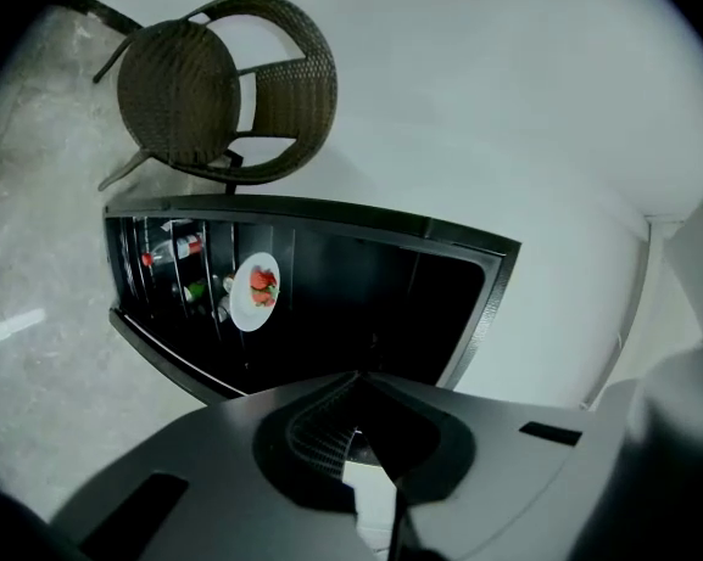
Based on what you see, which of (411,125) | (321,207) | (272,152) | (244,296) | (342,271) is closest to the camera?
(321,207)

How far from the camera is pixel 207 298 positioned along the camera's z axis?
0.471 m

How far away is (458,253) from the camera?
0.563 feet

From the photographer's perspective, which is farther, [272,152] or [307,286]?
[272,152]

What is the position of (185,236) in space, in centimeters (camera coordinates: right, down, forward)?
(-53.5, -14.4, 47.1)

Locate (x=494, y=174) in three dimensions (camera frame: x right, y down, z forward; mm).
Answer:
(587, -444, 586)

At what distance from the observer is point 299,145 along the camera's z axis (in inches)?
19.21

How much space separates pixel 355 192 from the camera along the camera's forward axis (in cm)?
73.0

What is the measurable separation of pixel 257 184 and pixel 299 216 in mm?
361

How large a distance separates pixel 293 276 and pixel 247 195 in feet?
1.111

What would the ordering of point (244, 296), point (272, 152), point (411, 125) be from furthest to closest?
point (272, 152) > point (411, 125) > point (244, 296)

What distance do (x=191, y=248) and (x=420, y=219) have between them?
0.660 metres

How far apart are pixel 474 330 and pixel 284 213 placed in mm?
261

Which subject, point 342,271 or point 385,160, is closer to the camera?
point 342,271

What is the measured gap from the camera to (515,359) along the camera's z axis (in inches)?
27.99

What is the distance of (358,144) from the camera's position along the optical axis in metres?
0.679

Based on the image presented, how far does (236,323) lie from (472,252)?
361mm

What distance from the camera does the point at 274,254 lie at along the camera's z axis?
19.61 inches

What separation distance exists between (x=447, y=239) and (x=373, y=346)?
0.341 metres

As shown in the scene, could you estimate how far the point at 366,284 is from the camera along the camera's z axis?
1.708ft

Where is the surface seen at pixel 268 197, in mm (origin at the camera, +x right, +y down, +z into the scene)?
(-93, -94, 188)

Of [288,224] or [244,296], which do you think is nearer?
[288,224]

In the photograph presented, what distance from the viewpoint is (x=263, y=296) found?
13.11 inches
